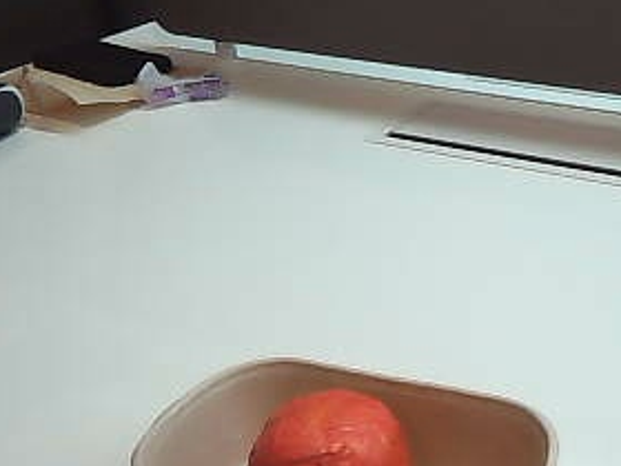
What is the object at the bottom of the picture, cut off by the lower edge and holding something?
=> It is an open container with a rounded rim, like a tray or bowl.
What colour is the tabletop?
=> White
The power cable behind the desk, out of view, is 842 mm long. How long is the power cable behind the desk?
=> The power cable behind the desk is 842 mm long.
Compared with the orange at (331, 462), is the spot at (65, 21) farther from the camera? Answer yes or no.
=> yes
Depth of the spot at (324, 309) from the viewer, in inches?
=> approximately 26.0 inches
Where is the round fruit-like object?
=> It is in the open container.
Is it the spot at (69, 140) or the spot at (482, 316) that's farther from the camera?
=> the spot at (69, 140)
